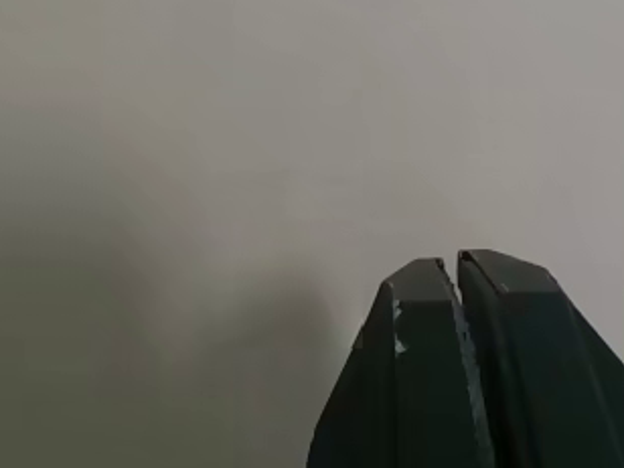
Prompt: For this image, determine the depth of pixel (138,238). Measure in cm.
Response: 11.5

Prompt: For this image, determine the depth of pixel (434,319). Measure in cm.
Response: 7.7

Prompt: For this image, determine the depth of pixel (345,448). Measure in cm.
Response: 6.8

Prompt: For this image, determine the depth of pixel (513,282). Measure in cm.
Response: 8.2

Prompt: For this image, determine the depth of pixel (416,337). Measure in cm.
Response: 7.5

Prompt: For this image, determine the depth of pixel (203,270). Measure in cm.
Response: 11.9

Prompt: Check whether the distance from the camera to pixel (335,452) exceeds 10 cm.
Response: nope

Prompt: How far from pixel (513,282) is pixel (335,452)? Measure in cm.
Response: 2.7

